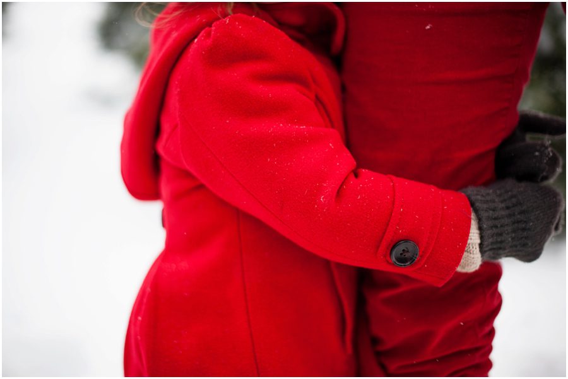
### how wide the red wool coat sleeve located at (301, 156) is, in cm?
The estimated width of the red wool coat sleeve located at (301, 156) is 15.9 cm.

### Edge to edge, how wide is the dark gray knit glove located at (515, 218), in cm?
To grasp the dark gray knit glove located at (515, 218), the gripper must open about 9.6 cm.

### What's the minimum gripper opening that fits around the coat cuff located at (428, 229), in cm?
The coat cuff located at (428, 229) is roughly 12.3 cm across.

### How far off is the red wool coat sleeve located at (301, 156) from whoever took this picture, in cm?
The distance between the lens and the red wool coat sleeve located at (301, 156) is 88.1 cm.

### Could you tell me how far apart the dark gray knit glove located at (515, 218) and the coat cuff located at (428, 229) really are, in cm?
Taking depth into account, the dark gray knit glove located at (515, 218) and the coat cuff located at (428, 229) are 12.7 cm apart.

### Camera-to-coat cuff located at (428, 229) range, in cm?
The coat cuff located at (428, 229) is at a depth of 88.7 cm.

